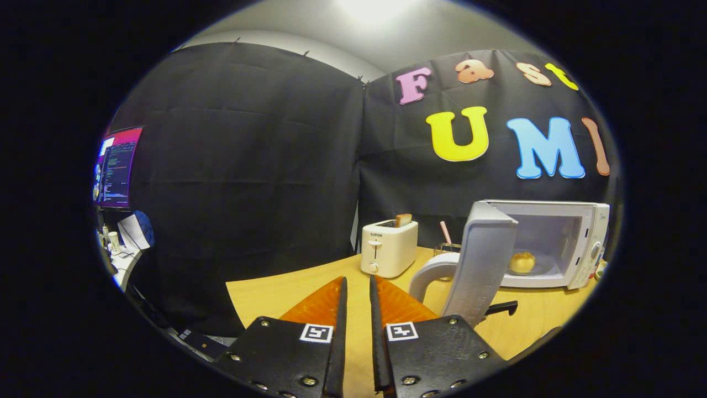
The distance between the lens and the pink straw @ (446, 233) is 50 cm.
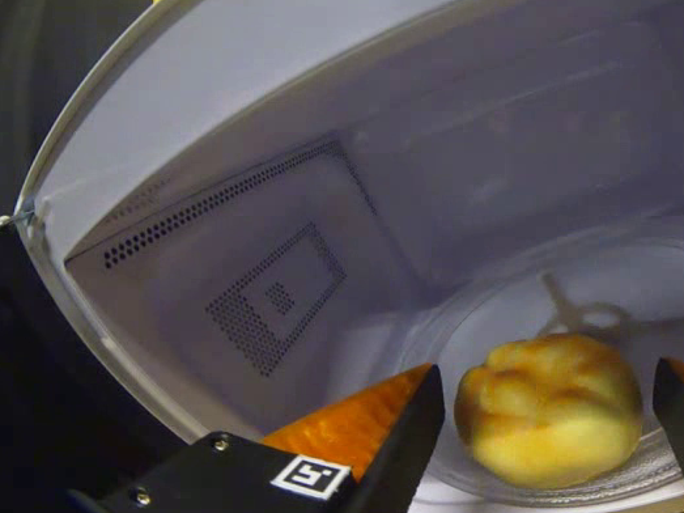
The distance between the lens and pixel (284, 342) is 21 cm.
